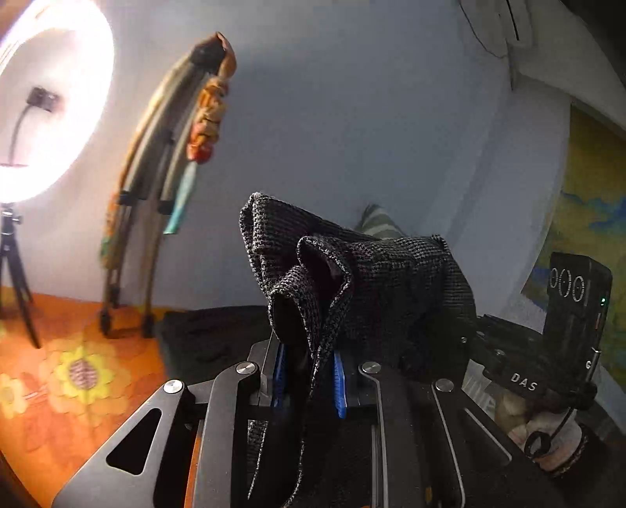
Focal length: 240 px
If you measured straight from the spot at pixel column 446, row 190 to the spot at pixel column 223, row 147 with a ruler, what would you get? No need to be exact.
It's about 101 centimetres.
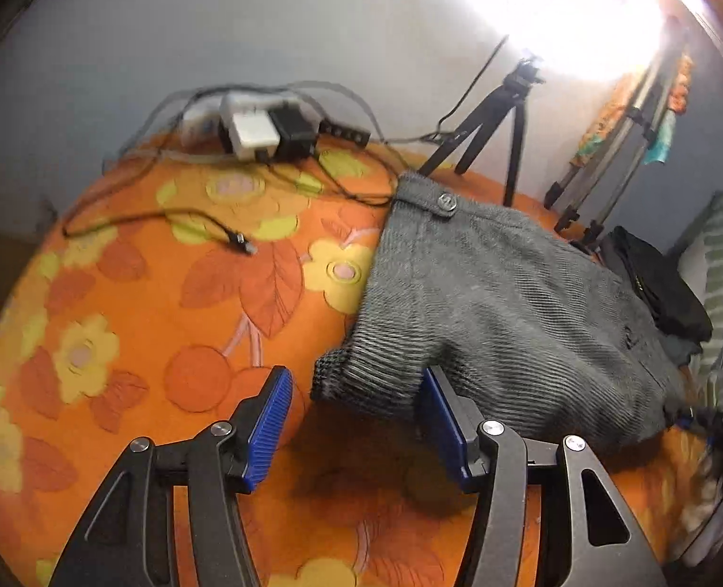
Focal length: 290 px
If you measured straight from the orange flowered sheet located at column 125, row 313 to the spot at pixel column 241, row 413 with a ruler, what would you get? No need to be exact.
It's about 15 centimetres.
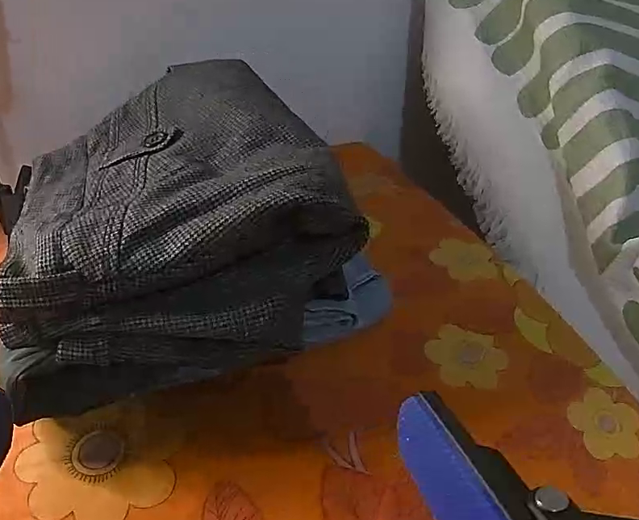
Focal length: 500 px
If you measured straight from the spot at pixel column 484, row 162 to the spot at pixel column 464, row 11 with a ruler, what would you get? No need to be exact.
It's about 17 centimetres.
